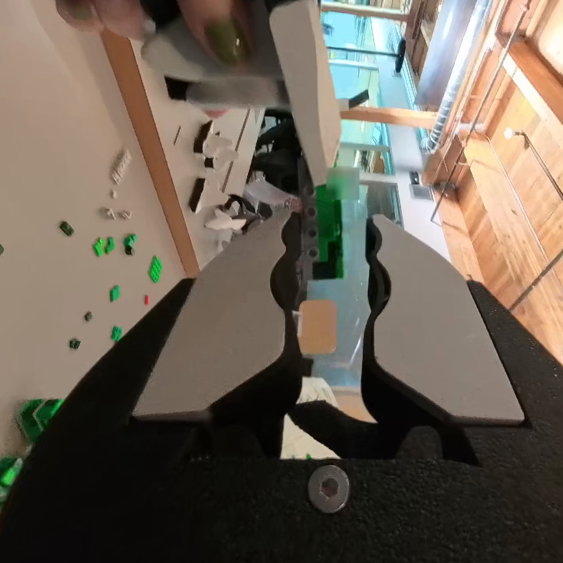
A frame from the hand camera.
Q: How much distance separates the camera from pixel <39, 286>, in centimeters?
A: 36.6
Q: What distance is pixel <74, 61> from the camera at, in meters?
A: 0.361
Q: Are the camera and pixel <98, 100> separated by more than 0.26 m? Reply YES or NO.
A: YES
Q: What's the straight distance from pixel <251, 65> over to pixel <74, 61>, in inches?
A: 13.6
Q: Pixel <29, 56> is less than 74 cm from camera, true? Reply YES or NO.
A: YES
